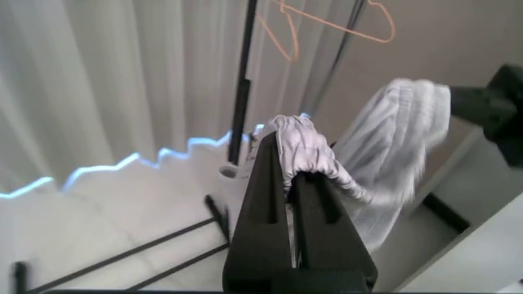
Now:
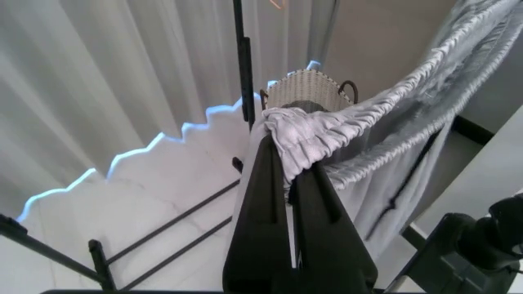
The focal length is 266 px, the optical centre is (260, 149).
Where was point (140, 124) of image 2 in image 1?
[116, 140]
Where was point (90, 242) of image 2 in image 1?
[16, 264]
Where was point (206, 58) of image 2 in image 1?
[201, 89]
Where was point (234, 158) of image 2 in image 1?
[207, 196]
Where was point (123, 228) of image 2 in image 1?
[64, 253]
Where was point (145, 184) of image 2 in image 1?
[104, 206]
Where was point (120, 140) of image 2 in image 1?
[89, 153]
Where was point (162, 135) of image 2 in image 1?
[136, 155]
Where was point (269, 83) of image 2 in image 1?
[258, 126]
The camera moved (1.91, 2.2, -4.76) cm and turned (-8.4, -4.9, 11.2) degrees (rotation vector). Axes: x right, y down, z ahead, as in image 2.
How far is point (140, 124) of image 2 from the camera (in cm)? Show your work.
Same point in image 1: (116, 140)
Lens distortion: small
Without the rotation = (116, 140) rotated by (8.4, 4.9, -11.2) degrees = (140, 127)
Parallax in y = 127 - 124 = 3 px, too small to triangulate
Depth ≈ 134.8 cm
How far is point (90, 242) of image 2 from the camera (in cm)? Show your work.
Same point in image 1: (16, 264)
Lens distortion: small
Without the rotation = (16, 264) rotated by (8.4, 4.9, -11.2) degrees = (87, 252)
Parallax in y = 252 - 242 = 10 px
Pixels from centre = 252 - 149 = 103 px
Depth = (focal length × move down - pixels from centre × move ahead) / parallax = (266 × 2.2 - 103 × (-4.76)) / 10 = (585.2 - (-490.28)) / 10 = 1075.48 / 10 = 107.5 cm
